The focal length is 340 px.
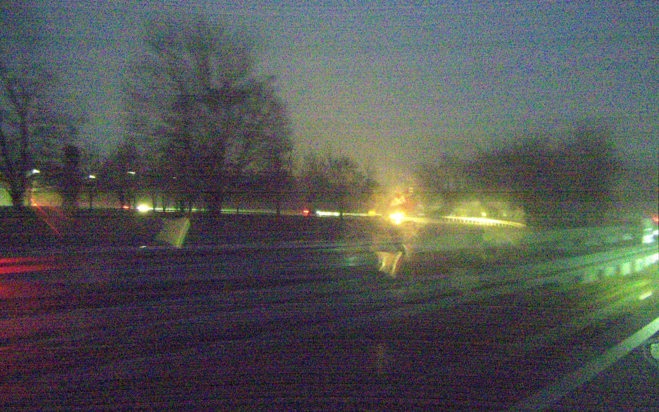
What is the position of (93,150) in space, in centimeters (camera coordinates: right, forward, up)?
(-1790, 2541, 422)

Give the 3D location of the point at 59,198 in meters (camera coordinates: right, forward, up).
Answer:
(-31.31, 38.81, 1.05)

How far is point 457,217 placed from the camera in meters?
52.2

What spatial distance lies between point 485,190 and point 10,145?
5692cm

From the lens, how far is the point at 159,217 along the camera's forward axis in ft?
125

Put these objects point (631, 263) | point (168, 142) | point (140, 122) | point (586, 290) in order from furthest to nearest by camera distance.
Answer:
point (168, 142)
point (140, 122)
point (631, 263)
point (586, 290)

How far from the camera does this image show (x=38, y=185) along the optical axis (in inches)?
938

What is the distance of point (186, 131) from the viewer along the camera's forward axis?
23795 mm

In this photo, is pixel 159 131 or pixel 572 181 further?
pixel 572 181

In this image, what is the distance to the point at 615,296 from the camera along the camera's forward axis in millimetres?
5866

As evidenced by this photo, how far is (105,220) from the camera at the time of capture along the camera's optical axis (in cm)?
3697

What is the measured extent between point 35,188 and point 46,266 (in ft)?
86.1

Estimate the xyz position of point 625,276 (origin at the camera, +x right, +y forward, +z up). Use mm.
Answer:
(6525, 7512, -1455)

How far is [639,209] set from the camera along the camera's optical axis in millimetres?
8002

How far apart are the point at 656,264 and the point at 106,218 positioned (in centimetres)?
4559

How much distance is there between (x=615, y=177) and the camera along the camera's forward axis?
28.0 m

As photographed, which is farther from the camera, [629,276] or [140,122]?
[140,122]

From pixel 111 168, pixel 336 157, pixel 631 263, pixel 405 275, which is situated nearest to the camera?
pixel 405 275

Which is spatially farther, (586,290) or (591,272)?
(591,272)

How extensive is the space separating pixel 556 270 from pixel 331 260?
13.4ft

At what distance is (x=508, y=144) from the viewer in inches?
2081

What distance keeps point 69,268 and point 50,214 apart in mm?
51178

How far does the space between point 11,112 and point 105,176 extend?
12.3 meters
